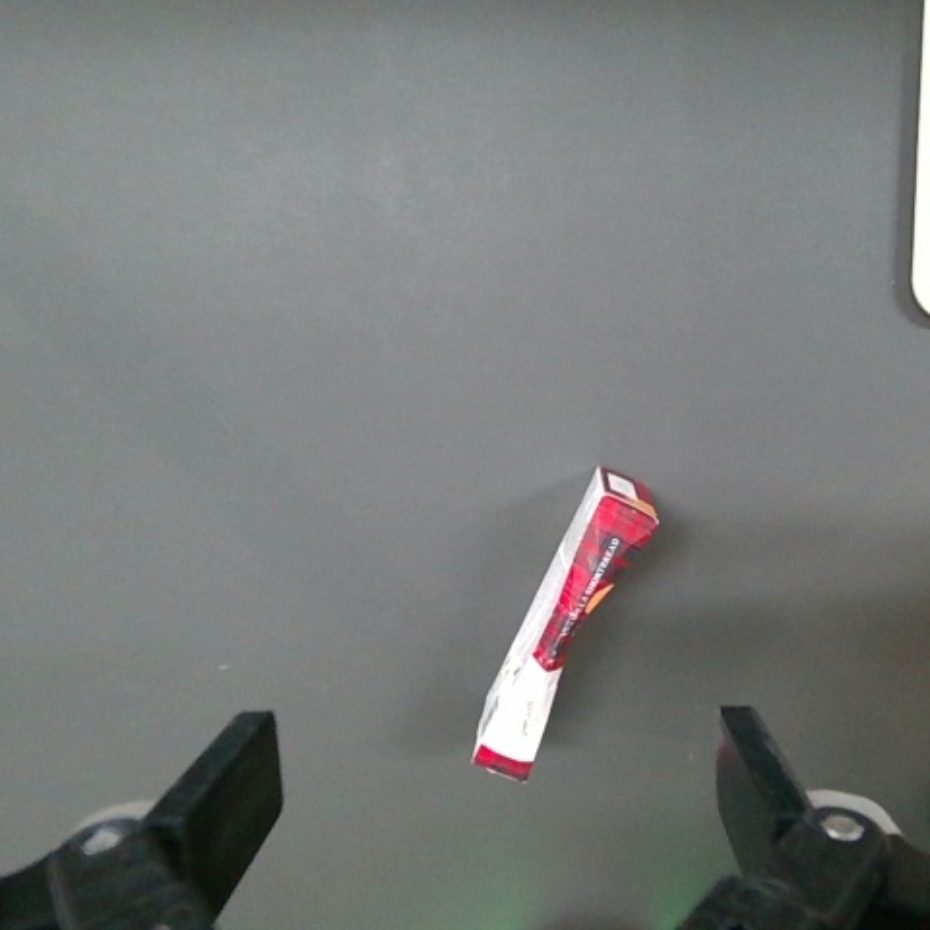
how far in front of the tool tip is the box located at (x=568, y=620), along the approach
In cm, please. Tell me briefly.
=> 30.7 cm ahead.
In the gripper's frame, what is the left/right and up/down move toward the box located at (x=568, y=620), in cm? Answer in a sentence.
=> It's 2.7 cm right and 9.3 cm down in the gripper's frame.
